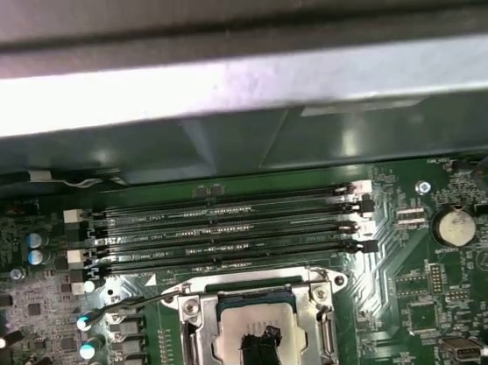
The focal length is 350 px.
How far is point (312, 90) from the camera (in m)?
0.04
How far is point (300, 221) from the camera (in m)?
0.19
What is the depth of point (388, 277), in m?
0.19
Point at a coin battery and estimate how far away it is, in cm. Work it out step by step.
Location: (454, 228)
Edges: (433, 227), (476, 227)
Size in pixels = 476 - 433 = 43 px
Real size: about 2.3 cm
Distance = focal length * real size / size in pixels = 350 * 2.3 / 43 = 18.7 cm
